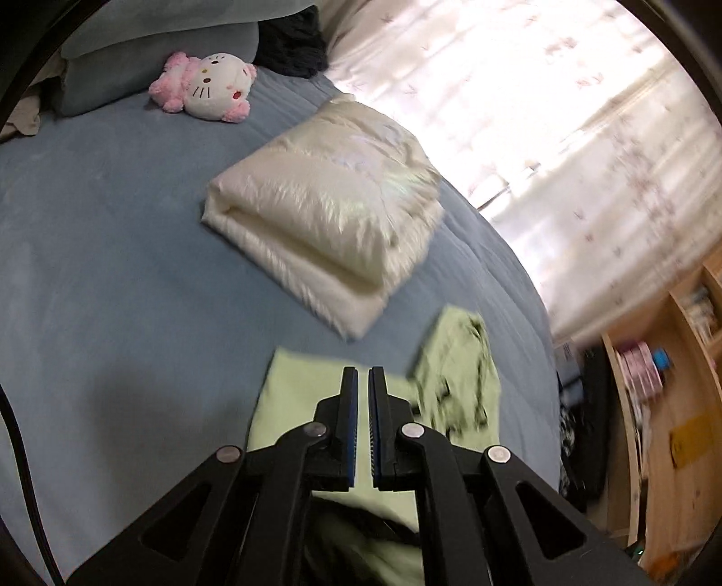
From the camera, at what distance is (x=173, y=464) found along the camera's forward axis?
179 mm

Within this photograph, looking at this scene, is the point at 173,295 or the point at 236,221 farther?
the point at 236,221

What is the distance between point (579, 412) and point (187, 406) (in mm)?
1371

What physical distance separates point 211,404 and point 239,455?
21.2cm

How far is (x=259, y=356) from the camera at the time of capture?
0.959ft

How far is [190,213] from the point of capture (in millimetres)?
309

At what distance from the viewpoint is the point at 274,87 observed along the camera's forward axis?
0.595 meters

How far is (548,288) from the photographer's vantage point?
1157mm

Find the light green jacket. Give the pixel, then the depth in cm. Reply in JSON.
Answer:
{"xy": [298, 397], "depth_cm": 28.6}

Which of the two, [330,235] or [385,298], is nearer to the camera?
[330,235]

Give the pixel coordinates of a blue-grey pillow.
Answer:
(149, 54)

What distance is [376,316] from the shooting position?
0.398 m

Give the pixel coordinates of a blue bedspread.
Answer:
(113, 253)

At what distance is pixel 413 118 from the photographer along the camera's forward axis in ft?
3.109

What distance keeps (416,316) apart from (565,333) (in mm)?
1167

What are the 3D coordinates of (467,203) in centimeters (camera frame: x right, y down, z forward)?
(47.0, -45.9, 109.6)

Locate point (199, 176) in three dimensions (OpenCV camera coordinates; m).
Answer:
(-0.245, -0.201, 0.339)

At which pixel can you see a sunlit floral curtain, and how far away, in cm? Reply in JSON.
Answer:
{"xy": [564, 126], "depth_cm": 70.8}

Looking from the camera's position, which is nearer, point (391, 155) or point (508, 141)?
point (391, 155)

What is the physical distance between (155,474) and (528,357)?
94.7 centimetres

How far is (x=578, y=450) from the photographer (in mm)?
788
